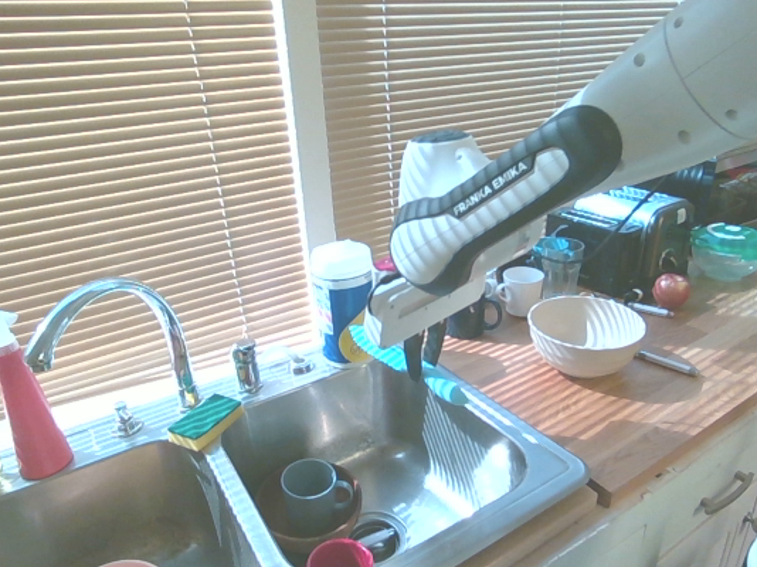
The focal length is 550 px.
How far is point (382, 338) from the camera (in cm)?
68.7
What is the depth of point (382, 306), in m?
0.671
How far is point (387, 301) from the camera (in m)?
0.668
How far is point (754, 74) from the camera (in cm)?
35.0
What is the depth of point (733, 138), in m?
0.387
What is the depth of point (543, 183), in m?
0.436
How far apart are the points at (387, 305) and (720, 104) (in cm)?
39.6
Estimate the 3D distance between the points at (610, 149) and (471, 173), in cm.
20.8
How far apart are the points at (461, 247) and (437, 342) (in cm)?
30.3
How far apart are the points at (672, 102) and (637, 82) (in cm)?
2.9
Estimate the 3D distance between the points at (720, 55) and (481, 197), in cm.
19.1
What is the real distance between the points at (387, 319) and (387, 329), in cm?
1.5
